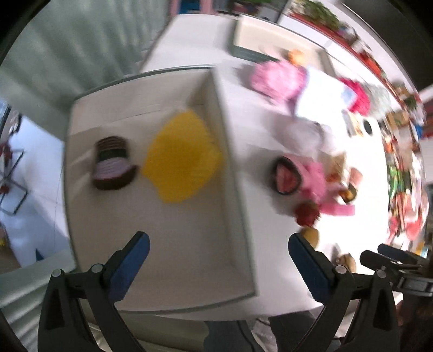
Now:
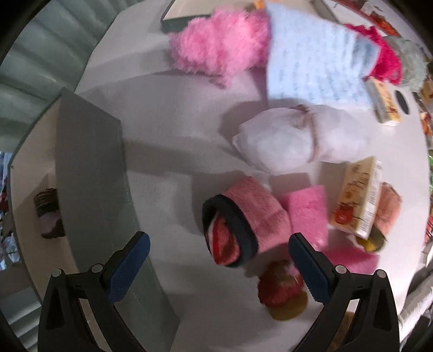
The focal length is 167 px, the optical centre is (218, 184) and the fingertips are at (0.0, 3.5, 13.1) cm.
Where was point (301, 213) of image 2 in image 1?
[315, 174]
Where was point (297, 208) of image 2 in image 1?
[312, 171]
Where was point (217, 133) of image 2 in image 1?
[270, 128]
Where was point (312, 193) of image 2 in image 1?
[318, 165]
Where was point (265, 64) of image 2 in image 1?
[295, 97]
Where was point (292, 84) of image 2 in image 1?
[306, 110]
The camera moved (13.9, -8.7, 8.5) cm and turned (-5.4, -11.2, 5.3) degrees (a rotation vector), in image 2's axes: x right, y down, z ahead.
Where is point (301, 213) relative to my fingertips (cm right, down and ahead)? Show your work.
Same point in image 1: (315, 174)
Lens distortion: too large to triangulate
Depth ≈ 13.8 cm
Right of the camera ≈ 7.6 cm
Down from the camera ≈ 2.6 cm
From the fingertips = (right, down, depth) − fingertips = (7.6, 2.6, 13.8) − (0.0, 3.5, 13.1) = (7.6, -0.9, 0.7) cm
Between the fingers? no
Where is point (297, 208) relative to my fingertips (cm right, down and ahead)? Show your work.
Same point in image 1: (312, 171)
Lens distortion: too large to triangulate
Depth ≈ 13.9 cm
Right of the camera ≈ 7.2 cm
Down from the camera ≈ 2.2 cm
From the fingertips = (right, down, depth) − fingertips = (7.2, 2.2, 13.9) − (0.0, 3.5, 13.1) = (7.2, -1.3, 0.8) cm
Between the fingers? no
